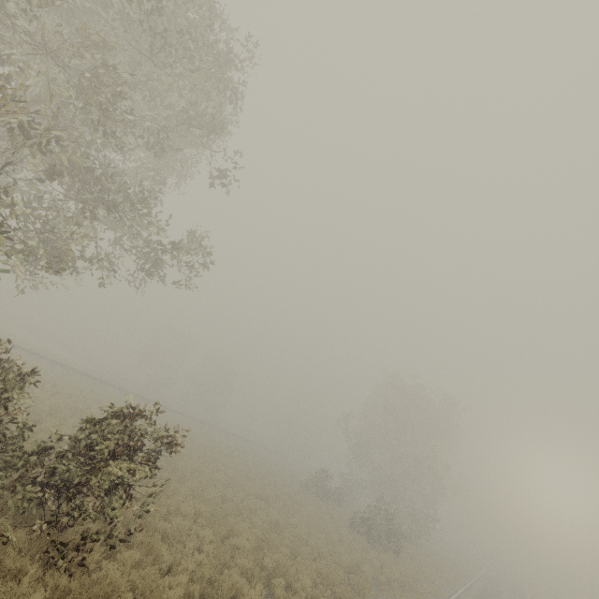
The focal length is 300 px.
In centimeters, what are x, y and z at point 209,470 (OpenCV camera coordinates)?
(-613, 1160, 2034)

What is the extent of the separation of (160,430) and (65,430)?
10278mm

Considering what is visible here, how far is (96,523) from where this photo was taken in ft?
27.0

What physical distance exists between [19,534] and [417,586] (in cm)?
2212

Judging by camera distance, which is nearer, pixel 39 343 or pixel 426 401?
pixel 426 401

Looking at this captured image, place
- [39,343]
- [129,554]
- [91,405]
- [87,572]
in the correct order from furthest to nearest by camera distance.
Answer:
[39,343], [91,405], [129,554], [87,572]

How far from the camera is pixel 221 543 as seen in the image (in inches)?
440

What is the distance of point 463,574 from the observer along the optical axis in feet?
101

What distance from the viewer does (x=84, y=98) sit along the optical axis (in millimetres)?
7348

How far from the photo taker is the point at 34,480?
296 inches

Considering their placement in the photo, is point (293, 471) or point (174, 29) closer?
point (174, 29)

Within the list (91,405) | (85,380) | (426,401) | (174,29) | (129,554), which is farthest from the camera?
(426,401)

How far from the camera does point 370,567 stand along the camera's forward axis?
55.7 ft

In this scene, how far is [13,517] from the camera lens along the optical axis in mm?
7562

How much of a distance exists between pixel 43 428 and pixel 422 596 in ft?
71.8

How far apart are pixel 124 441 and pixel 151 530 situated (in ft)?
15.0

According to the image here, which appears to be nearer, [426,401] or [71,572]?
[71,572]
